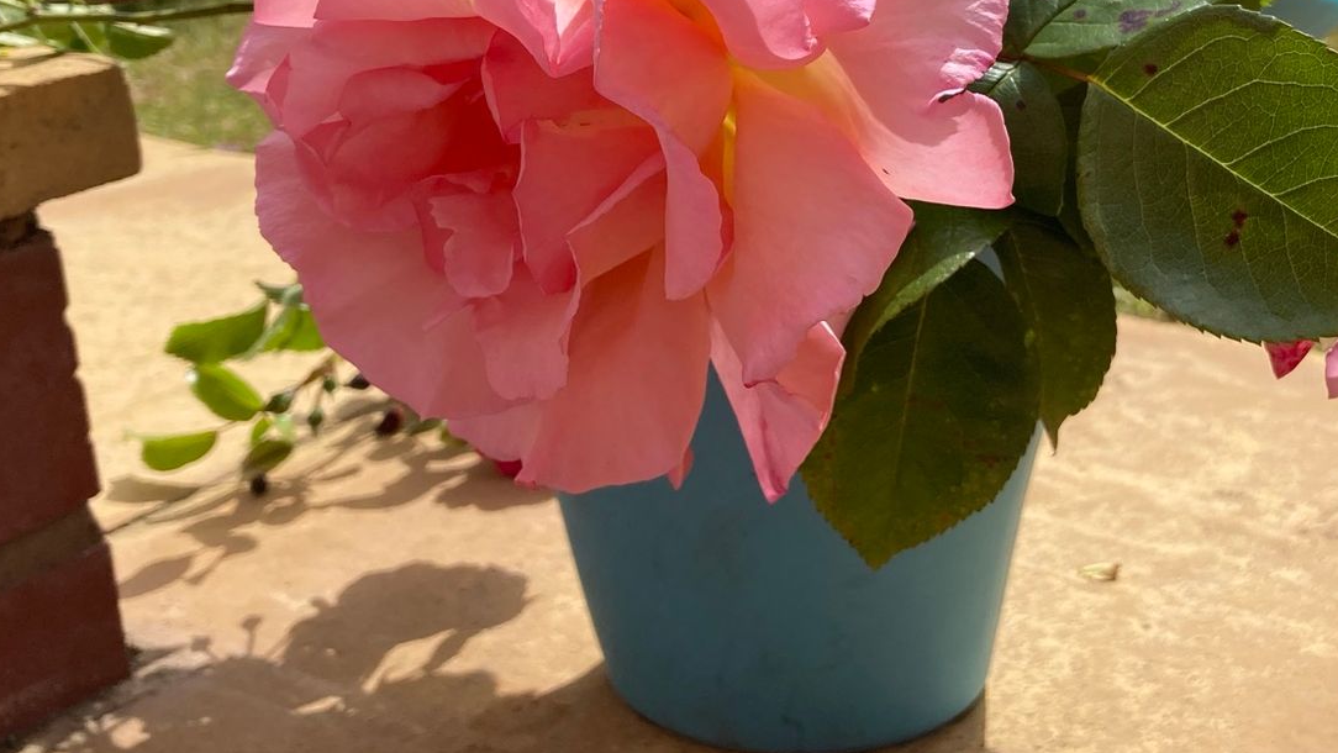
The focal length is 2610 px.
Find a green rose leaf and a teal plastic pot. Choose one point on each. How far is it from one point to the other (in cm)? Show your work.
Green rose leaf: pixel (1249, 179), depth ≈ 42.3 cm
Teal plastic pot: pixel (785, 606), depth ≈ 57.5 cm
Offset across the image ≈ 13.0 cm
Depth offset = 57.5 - 42.3 = 15.2 cm
Straight-line distance = √(offset across the image² + depth offset²) = √(13.0² + 15.2²) = 20.0 cm
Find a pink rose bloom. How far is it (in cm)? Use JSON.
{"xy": [593, 66], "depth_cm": 39.4}
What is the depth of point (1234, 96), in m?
0.426
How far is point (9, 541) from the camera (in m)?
0.615
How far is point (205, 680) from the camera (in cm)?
64.4
